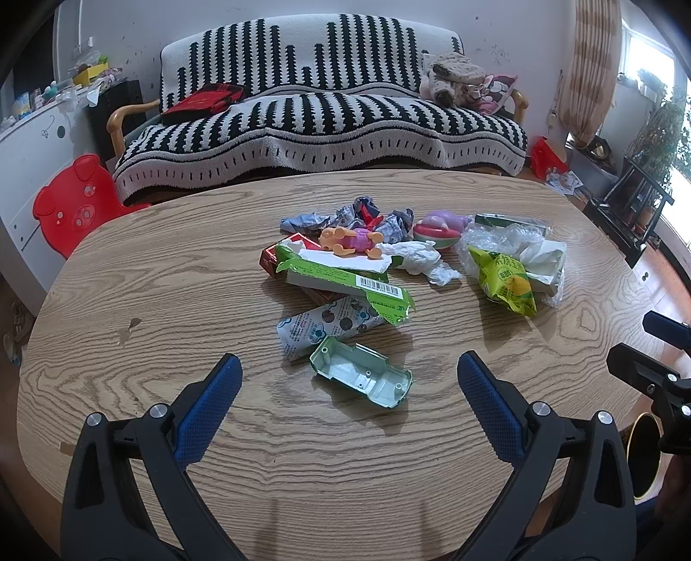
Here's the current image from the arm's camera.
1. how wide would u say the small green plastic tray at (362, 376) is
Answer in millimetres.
34 millimetres.
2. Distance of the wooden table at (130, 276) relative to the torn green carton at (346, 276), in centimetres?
31.2 centimetres.
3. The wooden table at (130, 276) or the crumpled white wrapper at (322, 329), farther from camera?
The wooden table.
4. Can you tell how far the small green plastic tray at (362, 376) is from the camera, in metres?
0.192 metres.
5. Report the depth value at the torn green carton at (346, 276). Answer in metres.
0.212 metres.
